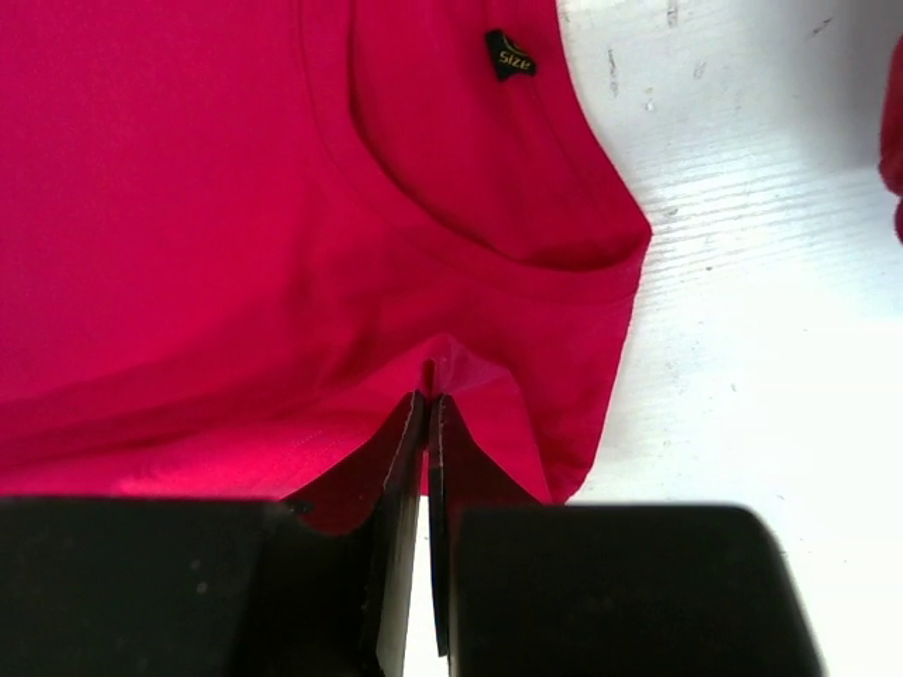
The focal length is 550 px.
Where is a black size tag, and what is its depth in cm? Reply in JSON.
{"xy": [508, 54], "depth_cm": 18.4}
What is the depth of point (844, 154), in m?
0.19
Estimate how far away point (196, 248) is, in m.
0.26
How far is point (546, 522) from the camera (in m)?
0.03
